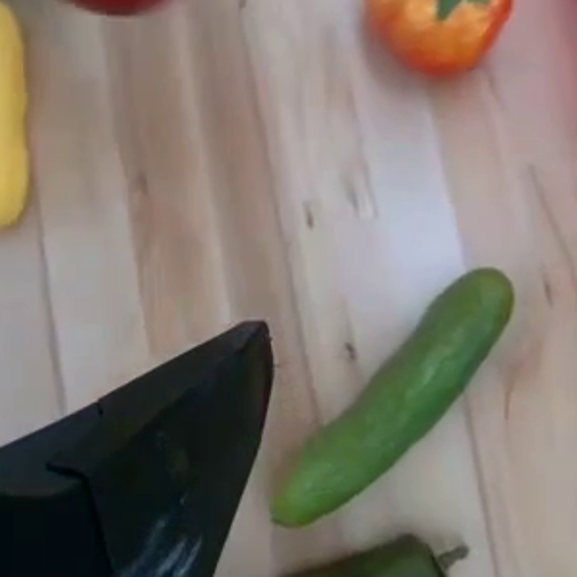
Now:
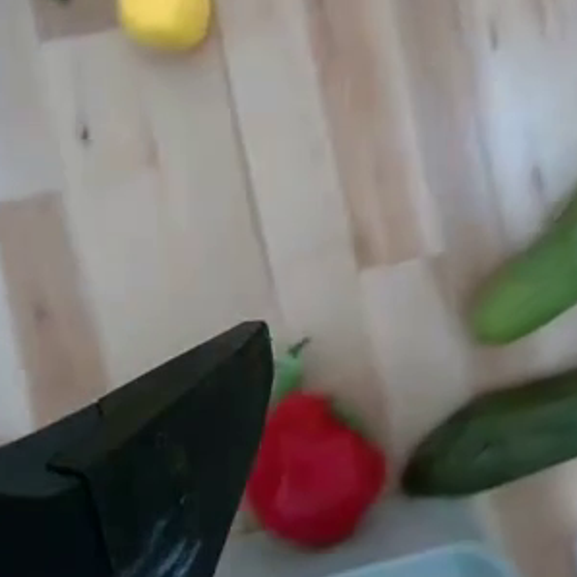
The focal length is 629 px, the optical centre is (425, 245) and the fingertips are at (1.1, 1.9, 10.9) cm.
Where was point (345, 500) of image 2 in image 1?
out of view
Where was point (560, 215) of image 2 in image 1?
[363, 391]
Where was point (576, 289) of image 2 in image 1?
[379, 462]
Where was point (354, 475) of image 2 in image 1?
out of view
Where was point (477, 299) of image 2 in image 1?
[284, 476]
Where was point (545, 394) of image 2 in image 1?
[345, 576]
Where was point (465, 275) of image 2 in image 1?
[278, 450]
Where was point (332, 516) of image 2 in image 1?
out of view
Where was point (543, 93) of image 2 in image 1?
[356, 271]
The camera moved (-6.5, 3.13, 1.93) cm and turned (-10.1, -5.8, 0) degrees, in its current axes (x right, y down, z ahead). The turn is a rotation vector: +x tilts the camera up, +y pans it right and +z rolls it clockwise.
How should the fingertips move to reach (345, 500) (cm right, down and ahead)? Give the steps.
In image 1: out of view, so can't triangulate
Estimated depth ≈ 26.7 cm
Right of the camera = (x − centre x) × depth ÷ focal length = (345 − 425) × 26.7 ÷ 629 = -3.4 cm
Down from the camera = (y − centre y) × depth ÷ focal length = (500 − 245) × 26.7 ÷ 629 = 10.8 cm
From the fingertips = (right, down, depth) − fingertips = (-3.4, 10.8, 26.7) − (1.1, 1.9, 10.9) = (-4.5, 8.9, 15.8) cm
Between the fingers? no
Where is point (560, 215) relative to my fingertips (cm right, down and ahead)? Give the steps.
In image 1: (363, 391)
Lens distortion: small
Corrected for the turn = (363, 391) rotated by (10.1, 5.8, 0) degrees = (428, 277)
Shift in x = 428 − 560 = -132 px
Pixels from centre = 428 − 425 = 3 px
Depth = (focal length × move right − pixels from centre × move ahead) ÷ shift = (629 × (-6.5) − 3 × 1.93) ÷ (-132) = (-4088.5 − 5.79) ÷ (-132) = -4094.29 ÷ (-132) = 31.0 cm
Right of the camera = (x − centre x) × depth ÷ focal length = (560 − 425) × 31.0 ÷ 629 = 6.7 cm
Down from the camera = (y − centre y) × depth ÷ focal length = (215 − 245) × 31.0 ÷ 629 = -1.5 cm
From the fingertips = (right, down, depth) − fingertips = (6.7, -1.5, 31.0) − (1.1, 1.9, 10.9) = (5.6, -3.4, 20.1) cm
Between the fingers? no
